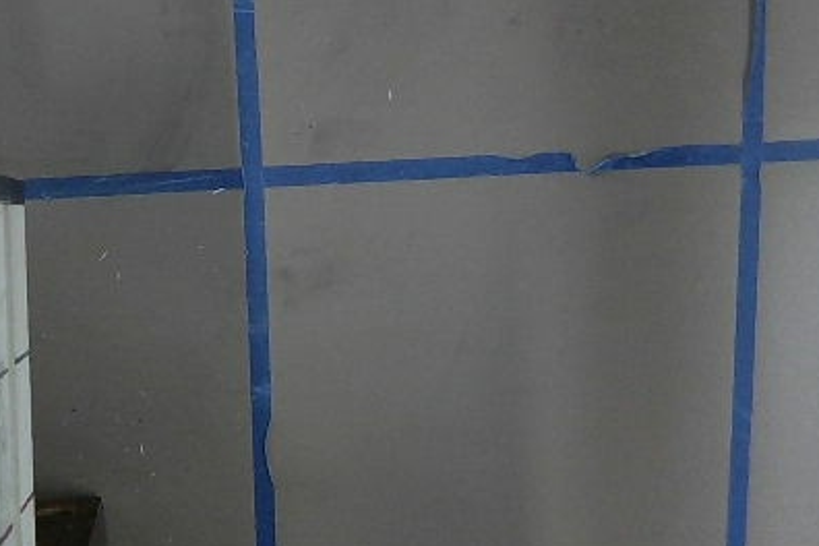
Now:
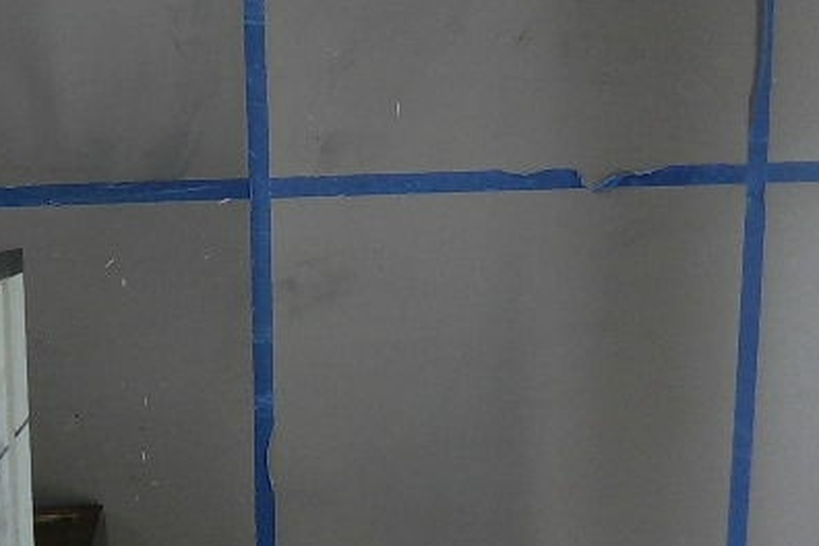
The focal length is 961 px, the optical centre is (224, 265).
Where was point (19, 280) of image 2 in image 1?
[21, 212]
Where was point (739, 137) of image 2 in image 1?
[734, 117]
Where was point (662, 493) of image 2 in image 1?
[663, 473]
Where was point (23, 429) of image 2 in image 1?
[23, 360]
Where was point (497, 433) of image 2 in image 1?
[496, 408]
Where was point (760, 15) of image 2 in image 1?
out of view
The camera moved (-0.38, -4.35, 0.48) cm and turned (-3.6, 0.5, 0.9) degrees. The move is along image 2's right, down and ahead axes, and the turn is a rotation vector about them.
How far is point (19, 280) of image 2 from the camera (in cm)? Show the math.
In image 1: (21, 212)
Lens distortion: small
Without the rotation = (21, 212) rotated by (3.6, -0.5, -0.9) degrees = (10, 154)
Parallax in y = 154 - 280 = -126 px
Pixels from centre = 154 - 265 = -111 px
Depth = (focal length * move down - pixels from centre * move ahead) / parallax = (961 * (-4.35) - (-111) * 0.48) / (-126) = (-4180.35 - (-53.28)) / (-126) = -4127.07 / (-126) = 32.8 cm
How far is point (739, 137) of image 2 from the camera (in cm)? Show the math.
In image 1: (734, 117)
Lens distortion: small
Without the rotation = (734, 117) rotated by (3.6, -0.5, -0.9) degrees = (726, 47)
Parallax in y = 47 - 137 = -90 px
Pixels from centre = 47 - 265 = -218 px
Depth = (focal length * move down - pixels from centre * move ahead) / parallax = (961 * (-4.35) - (-218) * 0.48) / (-90) = (-4180.35 - (-104.64)) / (-90) = -4075.71 / (-90) = 45.3 cm
